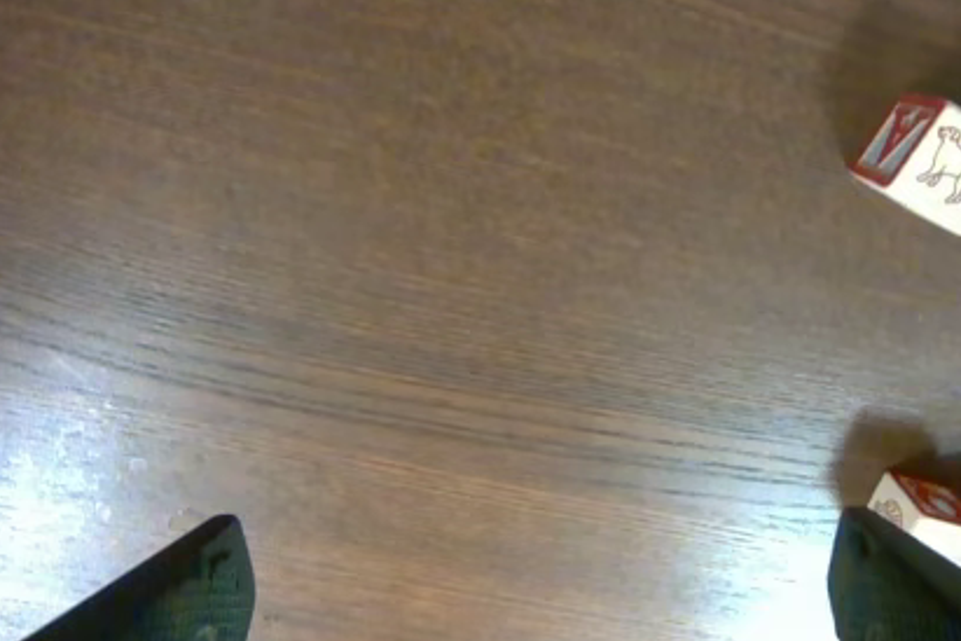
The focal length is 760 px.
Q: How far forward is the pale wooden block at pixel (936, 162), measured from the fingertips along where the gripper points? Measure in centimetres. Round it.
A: 14 centimetres
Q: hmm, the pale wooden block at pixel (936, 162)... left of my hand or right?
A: Right
